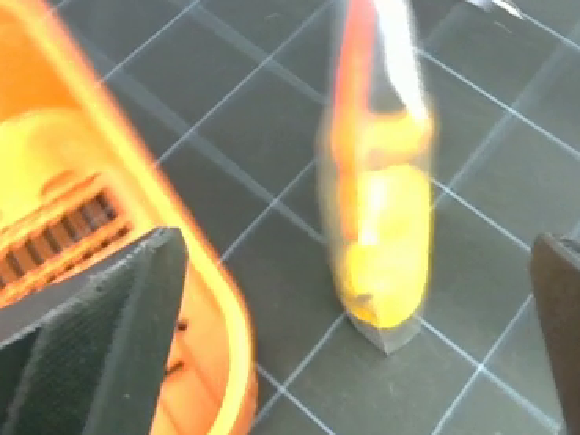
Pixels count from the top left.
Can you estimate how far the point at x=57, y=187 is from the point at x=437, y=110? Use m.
about 0.338 meters
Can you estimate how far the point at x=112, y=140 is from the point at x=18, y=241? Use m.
about 0.194 meters
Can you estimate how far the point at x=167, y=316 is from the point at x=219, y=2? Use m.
about 0.550 meters
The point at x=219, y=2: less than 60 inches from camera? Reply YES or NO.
YES
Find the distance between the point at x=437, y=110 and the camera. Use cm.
about 55.7 centimeters
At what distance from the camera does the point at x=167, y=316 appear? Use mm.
about 144 millimeters
